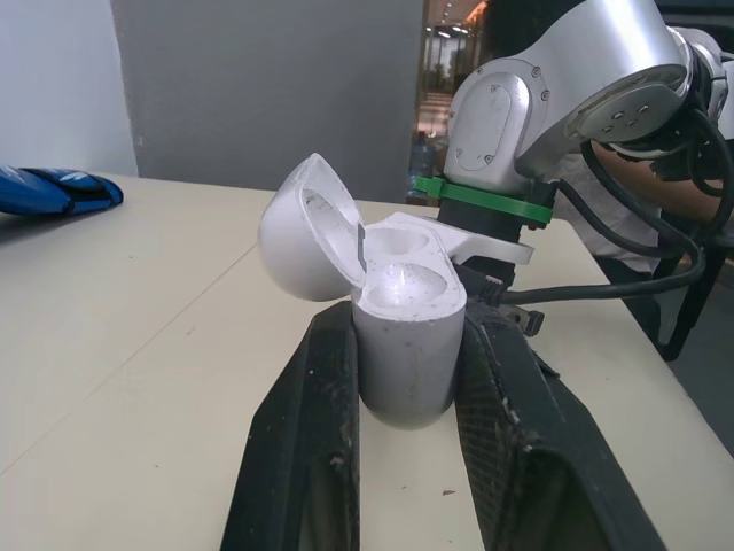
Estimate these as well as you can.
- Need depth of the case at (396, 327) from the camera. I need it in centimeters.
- Roughly 7.3 centimeters from the viewpoint.
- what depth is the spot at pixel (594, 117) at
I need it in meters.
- I'd say 0.209 meters.
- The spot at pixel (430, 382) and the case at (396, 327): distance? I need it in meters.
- About 0.013 meters.
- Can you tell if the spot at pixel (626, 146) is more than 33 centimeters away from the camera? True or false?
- False.
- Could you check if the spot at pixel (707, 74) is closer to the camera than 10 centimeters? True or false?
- False.
